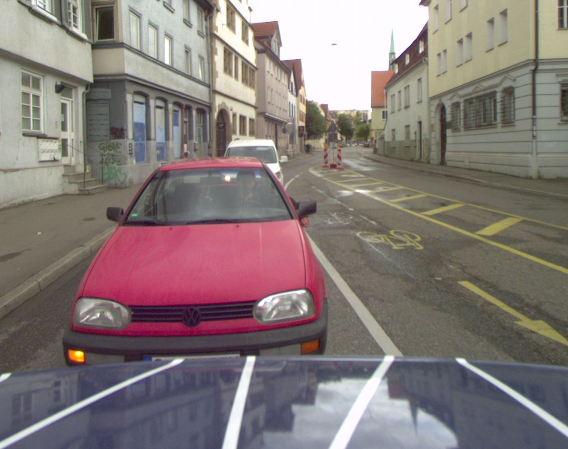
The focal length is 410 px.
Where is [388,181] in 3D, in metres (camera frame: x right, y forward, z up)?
(4.42, 18.04, 1.95)

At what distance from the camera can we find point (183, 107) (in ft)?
61.4

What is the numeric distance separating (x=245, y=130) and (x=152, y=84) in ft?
51.7

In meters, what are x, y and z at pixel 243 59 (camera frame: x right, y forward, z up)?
(-3.06, 28.25, 12.04)

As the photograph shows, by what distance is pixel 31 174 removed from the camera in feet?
32.1

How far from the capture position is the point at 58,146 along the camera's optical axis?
36.3 feet

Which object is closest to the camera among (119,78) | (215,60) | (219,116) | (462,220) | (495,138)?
(462,220)

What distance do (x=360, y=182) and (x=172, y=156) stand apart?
8246mm

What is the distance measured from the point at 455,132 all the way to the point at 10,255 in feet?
75.3

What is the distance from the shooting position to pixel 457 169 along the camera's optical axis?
74.4 ft

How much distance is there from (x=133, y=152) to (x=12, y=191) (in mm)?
5264

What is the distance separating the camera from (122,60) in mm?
12901

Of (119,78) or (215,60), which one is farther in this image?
(215,60)

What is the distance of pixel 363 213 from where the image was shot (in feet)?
33.1

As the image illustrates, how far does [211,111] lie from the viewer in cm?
2289

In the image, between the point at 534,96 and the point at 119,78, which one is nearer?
the point at 119,78

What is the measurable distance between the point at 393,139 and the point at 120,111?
31.2 meters

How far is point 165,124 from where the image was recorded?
17.0 metres

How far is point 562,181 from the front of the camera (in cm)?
1609

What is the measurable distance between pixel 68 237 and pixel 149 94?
31.6ft

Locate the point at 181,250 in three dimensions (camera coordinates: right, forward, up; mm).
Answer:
(-785, 3090, -182)

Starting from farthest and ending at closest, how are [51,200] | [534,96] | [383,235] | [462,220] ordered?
[534,96], [51,200], [462,220], [383,235]

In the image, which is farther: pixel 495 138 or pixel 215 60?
pixel 215 60
